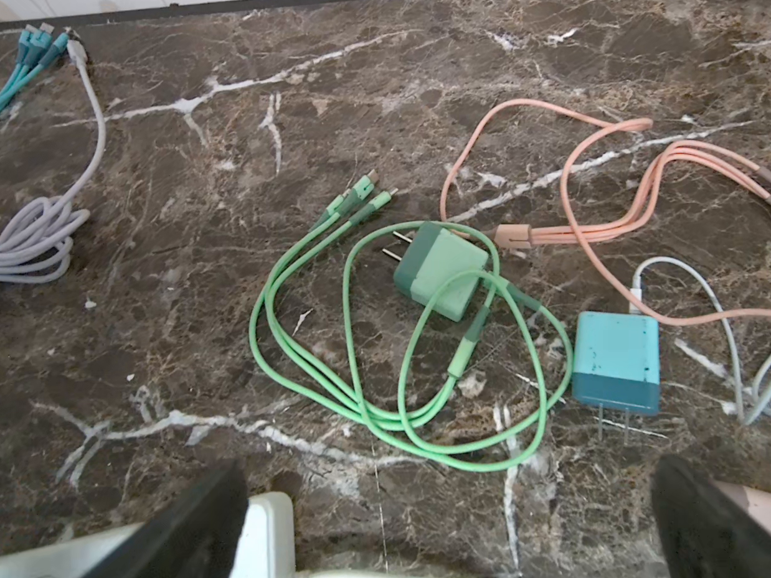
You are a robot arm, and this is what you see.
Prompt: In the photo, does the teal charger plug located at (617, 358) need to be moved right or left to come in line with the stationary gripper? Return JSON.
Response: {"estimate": "left"}

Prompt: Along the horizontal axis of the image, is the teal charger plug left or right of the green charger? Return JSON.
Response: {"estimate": "right"}

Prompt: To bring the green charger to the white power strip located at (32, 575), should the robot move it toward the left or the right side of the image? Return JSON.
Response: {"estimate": "left"}

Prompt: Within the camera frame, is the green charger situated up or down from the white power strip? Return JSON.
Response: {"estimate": "up"}

